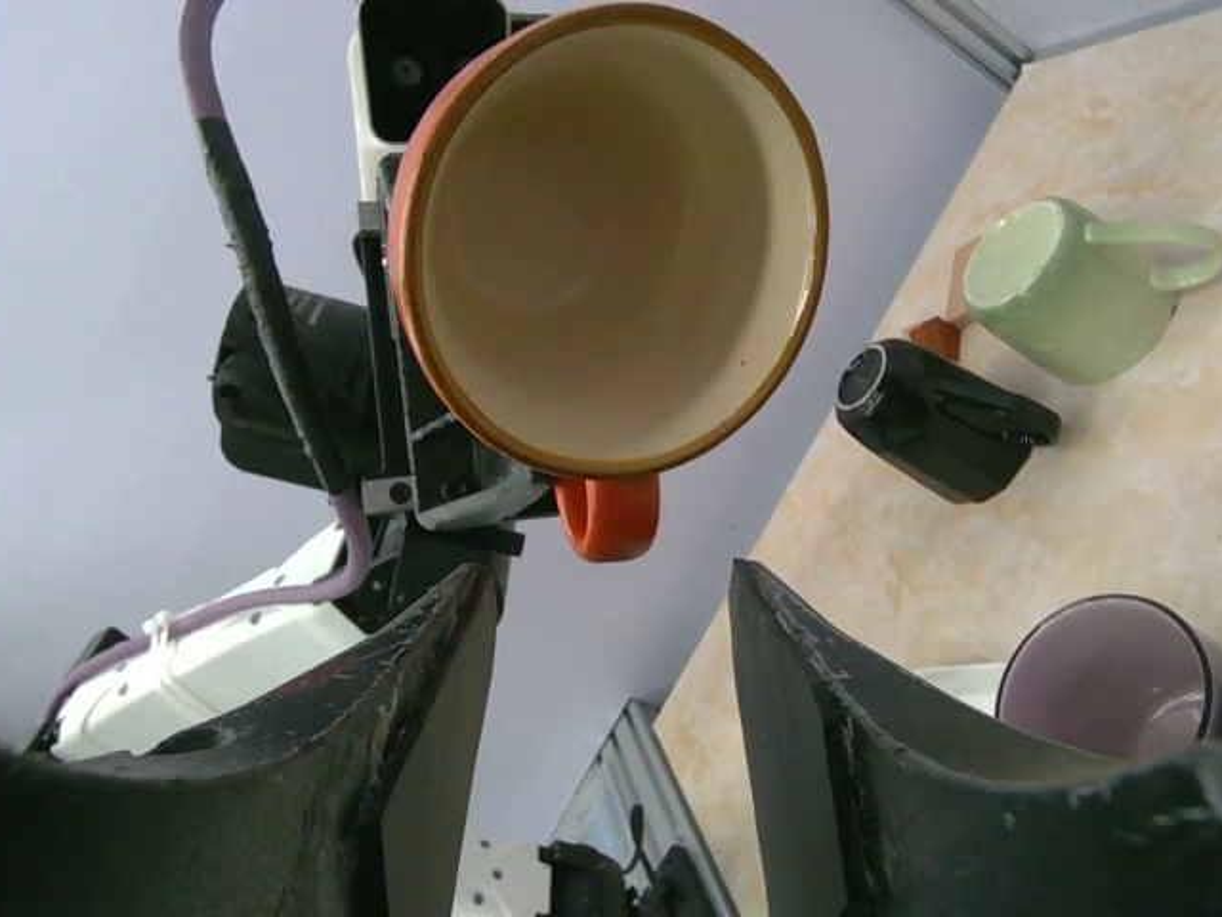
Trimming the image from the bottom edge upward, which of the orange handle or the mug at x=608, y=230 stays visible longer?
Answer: The mug.
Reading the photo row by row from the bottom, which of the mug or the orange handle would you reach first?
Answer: The orange handle.
